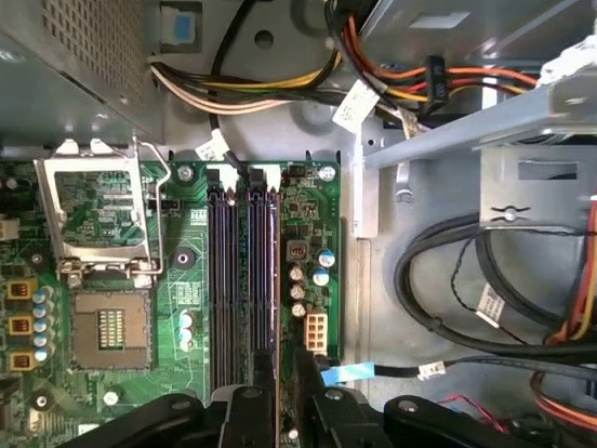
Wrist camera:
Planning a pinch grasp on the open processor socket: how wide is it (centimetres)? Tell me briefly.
3.9 cm
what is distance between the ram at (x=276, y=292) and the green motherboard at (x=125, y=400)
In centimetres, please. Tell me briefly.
Best guess: 10.2 cm.
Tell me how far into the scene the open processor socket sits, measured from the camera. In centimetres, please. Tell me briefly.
Looks like 21.8 cm.
